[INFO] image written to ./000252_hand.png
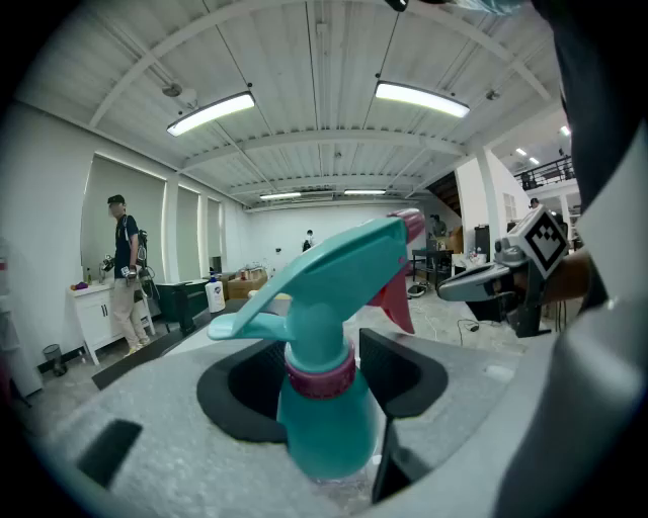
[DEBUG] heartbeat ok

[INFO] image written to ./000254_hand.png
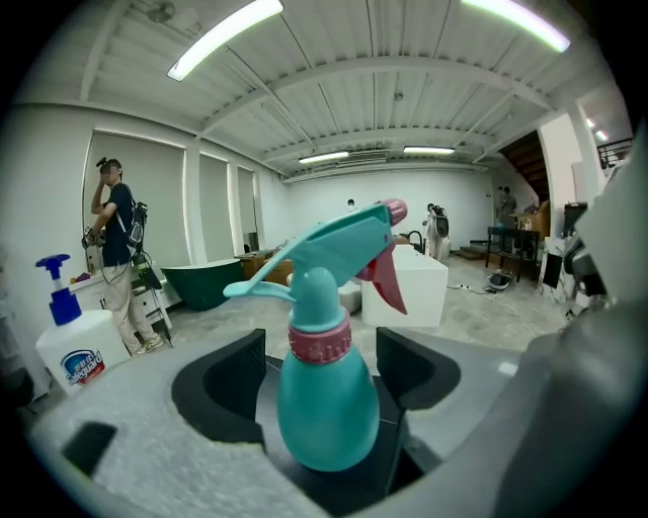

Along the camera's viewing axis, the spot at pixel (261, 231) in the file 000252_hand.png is 5.29m out.
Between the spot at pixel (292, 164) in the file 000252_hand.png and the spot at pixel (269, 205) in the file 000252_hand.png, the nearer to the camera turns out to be the spot at pixel (292, 164) in the file 000252_hand.png.
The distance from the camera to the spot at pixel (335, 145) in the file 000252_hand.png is 2.56m.
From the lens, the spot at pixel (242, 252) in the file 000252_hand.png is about 5.05m away.
